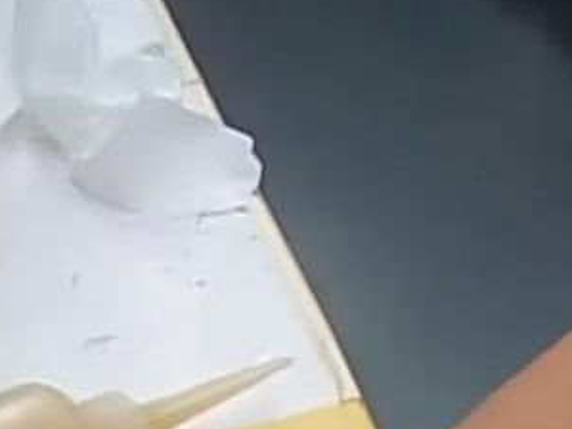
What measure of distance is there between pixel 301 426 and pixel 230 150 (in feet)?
0.65

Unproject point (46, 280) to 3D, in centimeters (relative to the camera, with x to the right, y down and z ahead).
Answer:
(-11.0, 3.0, 54.2)

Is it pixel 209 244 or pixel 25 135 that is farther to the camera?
pixel 25 135

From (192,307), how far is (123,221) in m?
0.08

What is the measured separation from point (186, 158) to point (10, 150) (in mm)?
117

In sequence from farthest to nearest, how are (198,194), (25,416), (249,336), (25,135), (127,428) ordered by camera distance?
(25,135)
(198,194)
(249,336)
(127,428)
(25,416)

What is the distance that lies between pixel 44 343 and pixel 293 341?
10.9 centimetres

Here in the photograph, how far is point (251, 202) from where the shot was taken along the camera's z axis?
1.916 feet

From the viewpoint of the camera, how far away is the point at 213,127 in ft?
2.01

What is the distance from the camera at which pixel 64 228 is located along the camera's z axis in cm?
57.7

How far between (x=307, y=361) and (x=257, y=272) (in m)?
0.07

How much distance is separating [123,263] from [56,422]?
6.70 inches

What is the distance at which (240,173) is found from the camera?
60.5 cm

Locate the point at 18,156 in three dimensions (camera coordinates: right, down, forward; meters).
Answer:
(-0.148, -0.032, 0.651)

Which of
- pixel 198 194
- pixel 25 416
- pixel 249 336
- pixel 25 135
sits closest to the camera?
pixel 25 416

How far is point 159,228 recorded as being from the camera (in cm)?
56.9

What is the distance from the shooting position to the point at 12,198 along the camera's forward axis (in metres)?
0.61

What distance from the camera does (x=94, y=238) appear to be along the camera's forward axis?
1.851ft

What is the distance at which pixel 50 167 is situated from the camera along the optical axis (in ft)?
2.10

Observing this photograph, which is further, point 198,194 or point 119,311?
point 198,194

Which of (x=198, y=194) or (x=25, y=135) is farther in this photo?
(x=25, y=135)

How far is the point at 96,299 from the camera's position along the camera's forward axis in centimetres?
52.1

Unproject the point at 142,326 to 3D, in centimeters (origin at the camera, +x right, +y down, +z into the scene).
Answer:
(-6.2, 4.9, 51.7)
